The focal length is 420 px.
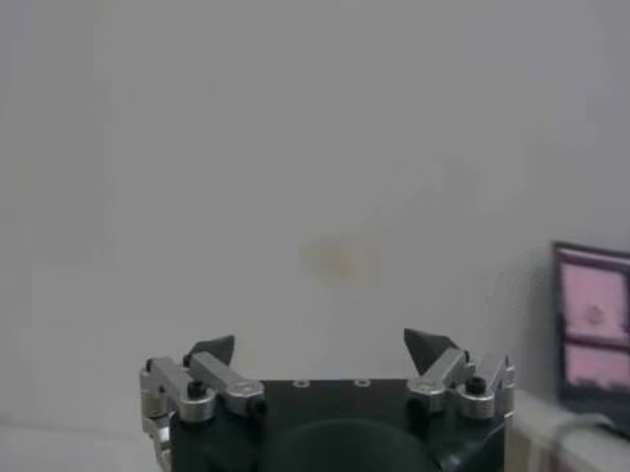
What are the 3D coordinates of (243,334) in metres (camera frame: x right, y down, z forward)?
(-0.116, 0.158, 0.675)

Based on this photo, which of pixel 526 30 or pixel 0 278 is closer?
pixel 0 278

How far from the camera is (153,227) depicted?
0.669m

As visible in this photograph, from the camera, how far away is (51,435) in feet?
1.991

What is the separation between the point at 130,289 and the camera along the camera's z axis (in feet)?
2.161

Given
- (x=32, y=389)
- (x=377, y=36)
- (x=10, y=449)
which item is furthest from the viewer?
(x=377, y=36)

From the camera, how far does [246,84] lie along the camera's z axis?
2.302ft

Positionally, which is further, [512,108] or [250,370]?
[512,108]

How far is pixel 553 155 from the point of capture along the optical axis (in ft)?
2.511

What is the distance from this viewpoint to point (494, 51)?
761 millimetres

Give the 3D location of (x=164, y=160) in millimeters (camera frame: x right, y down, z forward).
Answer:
(-243, -121, 678)

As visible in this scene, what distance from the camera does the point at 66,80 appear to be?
0.668m

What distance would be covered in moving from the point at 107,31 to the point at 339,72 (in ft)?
1.272

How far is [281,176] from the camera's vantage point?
69.9cm

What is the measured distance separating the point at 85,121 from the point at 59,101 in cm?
5.1

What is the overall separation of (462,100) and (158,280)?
1.965ft

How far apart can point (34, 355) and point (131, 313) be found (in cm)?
16.0

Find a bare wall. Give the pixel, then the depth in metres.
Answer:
(275, 154), 0.700 metres
